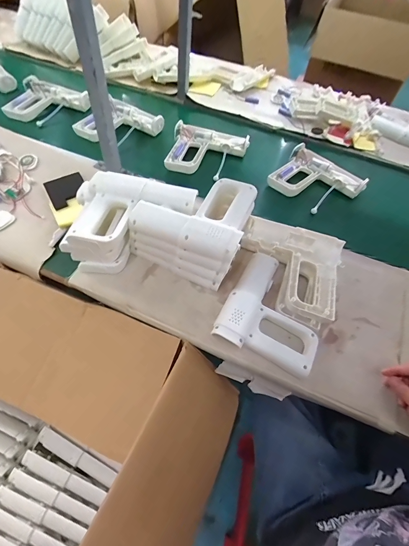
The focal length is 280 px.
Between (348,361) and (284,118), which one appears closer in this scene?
(348,361)

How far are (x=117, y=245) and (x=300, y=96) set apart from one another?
90.4cm

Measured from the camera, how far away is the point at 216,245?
1.629 feet

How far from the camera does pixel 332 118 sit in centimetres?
89.7

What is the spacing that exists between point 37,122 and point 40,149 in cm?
17.8

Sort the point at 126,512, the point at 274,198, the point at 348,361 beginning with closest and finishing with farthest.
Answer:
the point at 126,512 < the point at 348,361 < the point at 274,198

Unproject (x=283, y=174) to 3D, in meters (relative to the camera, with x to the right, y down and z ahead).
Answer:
(0.210, -0.264, 0.754)

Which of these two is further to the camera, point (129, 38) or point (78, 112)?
point (129, 38)

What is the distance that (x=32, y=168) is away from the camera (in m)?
0.719

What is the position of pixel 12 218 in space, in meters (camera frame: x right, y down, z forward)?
(-0.427, -0.121, 0.627)

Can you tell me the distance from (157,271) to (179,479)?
379mm

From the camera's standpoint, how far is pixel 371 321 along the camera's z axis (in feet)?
1.839

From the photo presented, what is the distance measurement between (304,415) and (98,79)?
2.664 feet

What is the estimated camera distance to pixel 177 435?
51.0cm

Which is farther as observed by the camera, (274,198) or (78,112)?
(78,112)

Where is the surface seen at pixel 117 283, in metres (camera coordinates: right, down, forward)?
(-0.176, 0.021, 0.571)

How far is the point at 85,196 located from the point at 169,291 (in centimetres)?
25.6

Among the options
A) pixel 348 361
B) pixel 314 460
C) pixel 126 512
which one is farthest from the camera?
pixel 314 460

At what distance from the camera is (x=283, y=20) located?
127.0cm

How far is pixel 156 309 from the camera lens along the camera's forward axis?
0.543 m

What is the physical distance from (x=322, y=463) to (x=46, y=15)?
1.632m

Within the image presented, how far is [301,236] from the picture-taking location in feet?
1.952

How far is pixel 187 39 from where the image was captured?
32.44 inches
